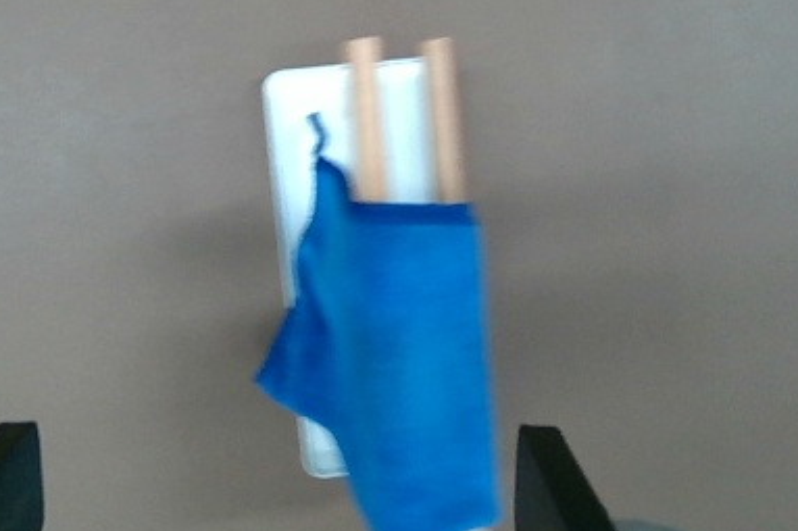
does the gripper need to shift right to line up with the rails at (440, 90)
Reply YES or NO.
YES.

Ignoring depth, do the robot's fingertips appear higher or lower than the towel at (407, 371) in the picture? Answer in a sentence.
In the picture, the robot's fingertips appear lower than the towel at (407, 371).

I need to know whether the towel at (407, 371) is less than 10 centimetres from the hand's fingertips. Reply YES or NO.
NO.

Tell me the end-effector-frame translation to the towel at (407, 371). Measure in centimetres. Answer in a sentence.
The TCP reaches the towel at (407, 371) after a tool-frame translation of 4.5 centimetres right, 4.7 centimetres down and 19.8 centimetres forward.

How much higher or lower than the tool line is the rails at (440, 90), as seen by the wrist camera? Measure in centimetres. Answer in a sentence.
Aligning the fingers with the rails at (440, 90), as seen in the wrist camera, takes a vertical move of 8.0 centimetres up.

